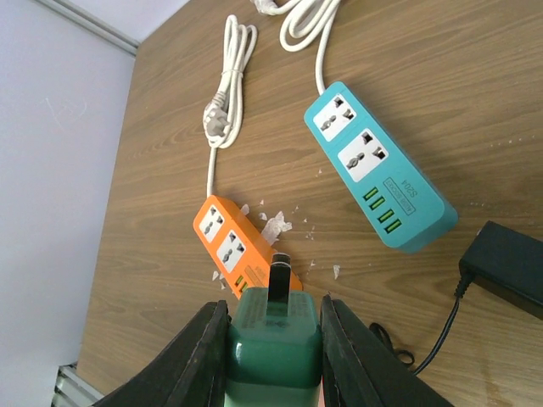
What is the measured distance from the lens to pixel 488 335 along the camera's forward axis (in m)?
0.209

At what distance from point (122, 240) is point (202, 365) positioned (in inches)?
23.37

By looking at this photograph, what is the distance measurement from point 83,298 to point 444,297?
68.4 cm

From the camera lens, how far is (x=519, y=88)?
22.7 cm

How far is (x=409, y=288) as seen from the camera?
0.811 feet

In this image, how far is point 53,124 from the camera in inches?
26.03

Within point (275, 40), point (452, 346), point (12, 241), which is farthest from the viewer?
point (12, 241)

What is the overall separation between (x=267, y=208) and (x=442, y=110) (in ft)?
0.629

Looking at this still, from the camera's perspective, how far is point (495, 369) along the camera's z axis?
7.97 inches

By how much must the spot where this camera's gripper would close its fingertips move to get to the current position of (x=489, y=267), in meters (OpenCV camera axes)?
(0.124, 0.003, 0.093)

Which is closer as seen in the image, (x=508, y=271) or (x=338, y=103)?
(x=508, y=271)

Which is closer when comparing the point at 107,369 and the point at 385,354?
the point at 385,354

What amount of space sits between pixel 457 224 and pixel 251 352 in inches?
8.18

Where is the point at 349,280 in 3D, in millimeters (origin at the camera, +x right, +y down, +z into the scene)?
(65, 64, 282)

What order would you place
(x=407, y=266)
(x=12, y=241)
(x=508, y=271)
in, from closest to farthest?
(x=508, y=271)
(x=407, y=266)
(x=12, y=241)

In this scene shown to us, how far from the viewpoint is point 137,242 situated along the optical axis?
1.813ft

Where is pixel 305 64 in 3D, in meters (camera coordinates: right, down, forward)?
(0.037, -0.160, 0.375)

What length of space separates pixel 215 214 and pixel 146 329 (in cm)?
23.3

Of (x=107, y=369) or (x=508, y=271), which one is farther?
(x=107, y=369)

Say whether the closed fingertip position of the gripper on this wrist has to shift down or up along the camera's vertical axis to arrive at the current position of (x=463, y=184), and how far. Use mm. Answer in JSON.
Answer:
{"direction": "up", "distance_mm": 48}

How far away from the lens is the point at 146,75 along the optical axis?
69.3 cm

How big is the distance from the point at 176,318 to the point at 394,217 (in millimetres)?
324

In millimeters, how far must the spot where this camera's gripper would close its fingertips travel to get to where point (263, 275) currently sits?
213

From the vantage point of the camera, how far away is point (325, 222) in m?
0.311

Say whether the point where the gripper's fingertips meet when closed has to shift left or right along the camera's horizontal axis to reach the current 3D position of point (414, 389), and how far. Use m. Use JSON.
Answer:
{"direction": "right", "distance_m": 0.022}

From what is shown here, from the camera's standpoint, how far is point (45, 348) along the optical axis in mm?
622

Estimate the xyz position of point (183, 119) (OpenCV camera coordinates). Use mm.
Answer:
(-145, -138, 538)
